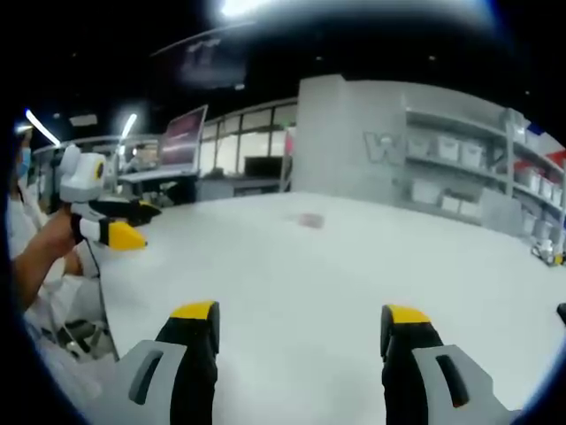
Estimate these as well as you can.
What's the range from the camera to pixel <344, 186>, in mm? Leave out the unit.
2739
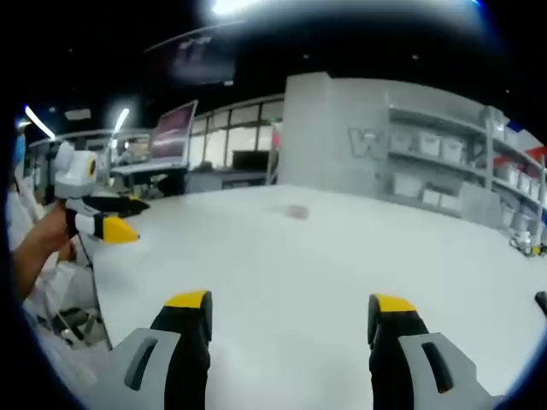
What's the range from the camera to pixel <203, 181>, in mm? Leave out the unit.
2283
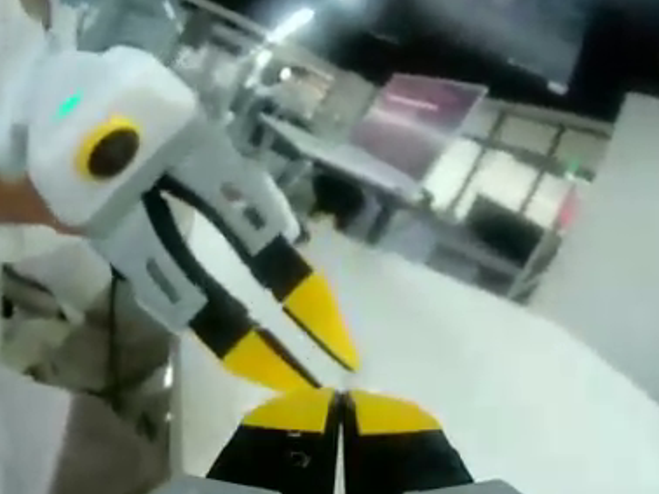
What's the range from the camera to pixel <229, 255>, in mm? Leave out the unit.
372
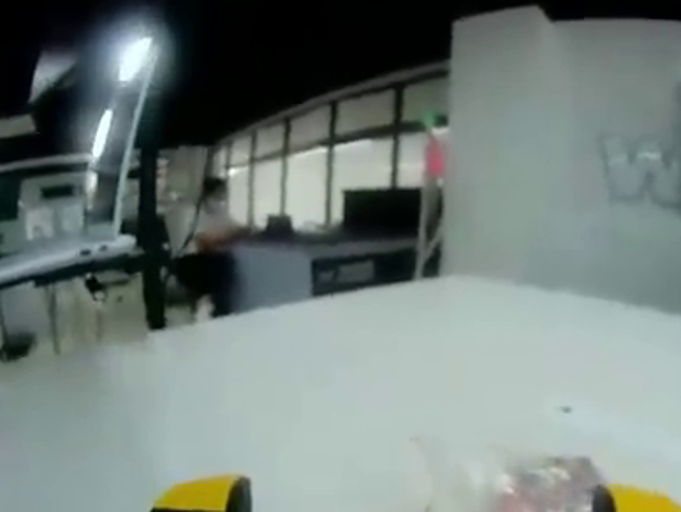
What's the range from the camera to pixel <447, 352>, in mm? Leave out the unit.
414
